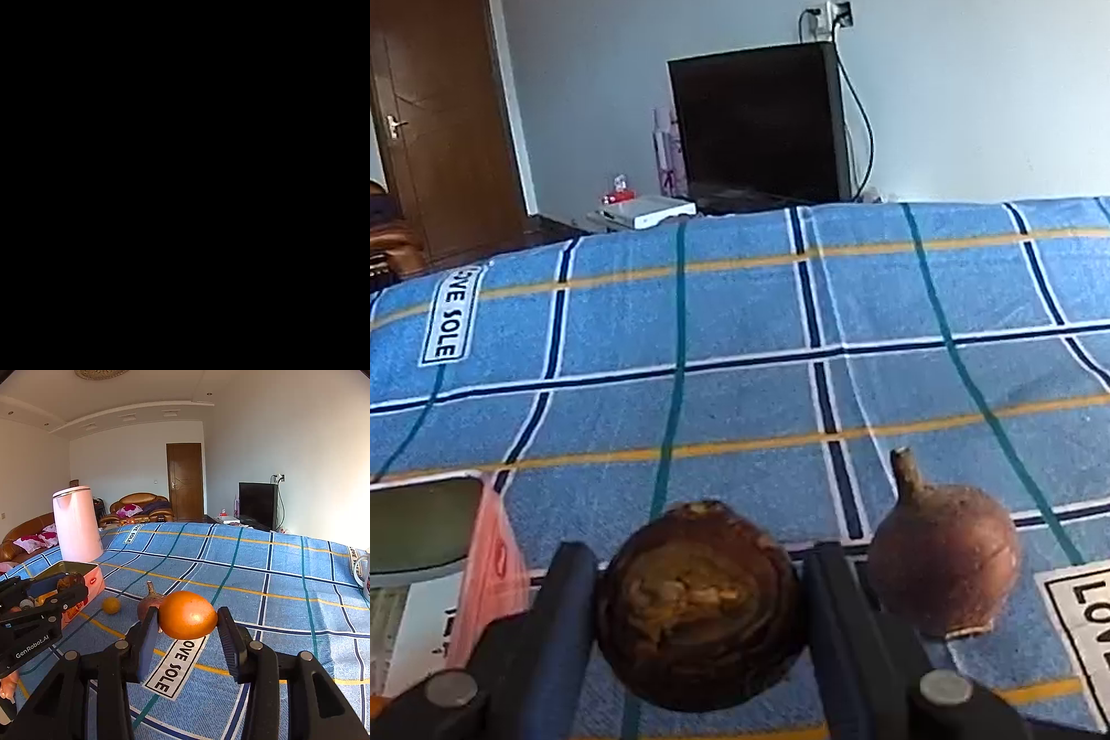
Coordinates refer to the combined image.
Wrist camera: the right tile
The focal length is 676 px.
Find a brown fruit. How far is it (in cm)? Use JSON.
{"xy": [703, 603], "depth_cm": 10.6}
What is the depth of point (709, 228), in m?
0.450
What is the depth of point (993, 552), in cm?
18.0
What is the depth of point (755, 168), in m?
1.888
